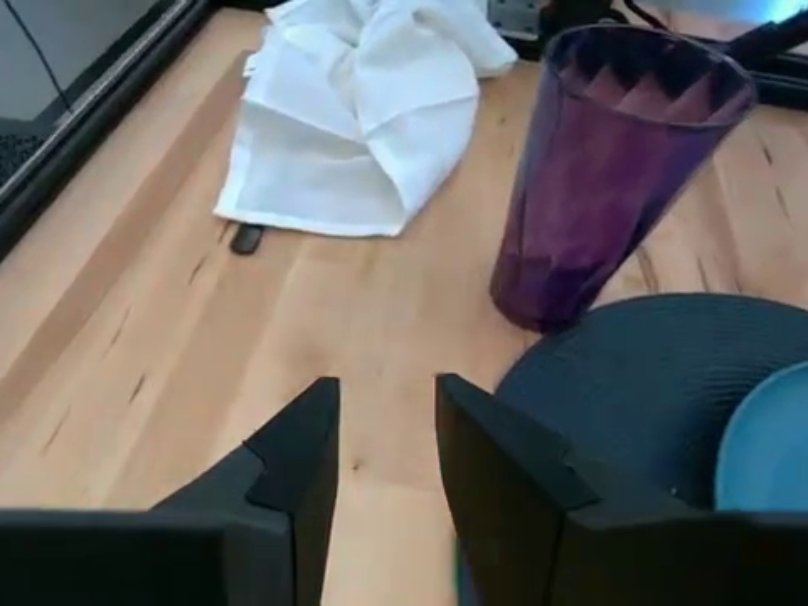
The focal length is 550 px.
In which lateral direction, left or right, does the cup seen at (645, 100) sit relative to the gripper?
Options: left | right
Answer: right
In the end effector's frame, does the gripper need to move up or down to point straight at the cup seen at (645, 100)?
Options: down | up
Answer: up
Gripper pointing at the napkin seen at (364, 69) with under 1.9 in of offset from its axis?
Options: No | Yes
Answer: No
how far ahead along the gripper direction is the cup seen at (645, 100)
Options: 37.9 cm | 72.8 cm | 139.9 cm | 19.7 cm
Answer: 19.7 cm
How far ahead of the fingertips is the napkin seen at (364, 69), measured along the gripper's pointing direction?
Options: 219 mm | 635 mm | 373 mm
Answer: 373 mm
